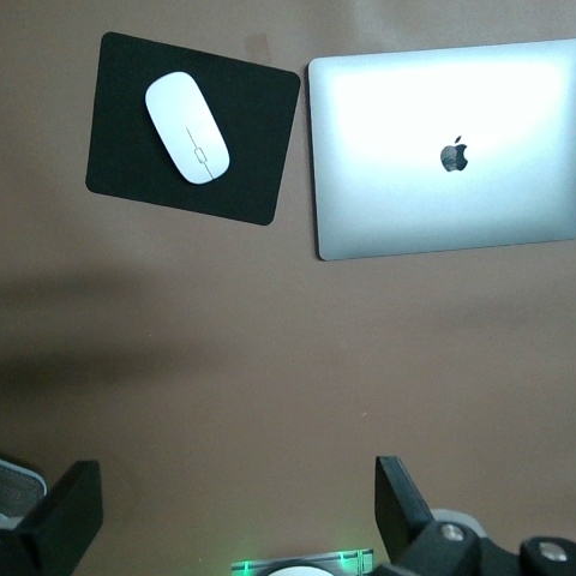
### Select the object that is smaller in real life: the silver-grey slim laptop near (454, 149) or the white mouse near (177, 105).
The white mouse.

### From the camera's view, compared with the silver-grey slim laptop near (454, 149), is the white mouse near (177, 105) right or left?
Left.

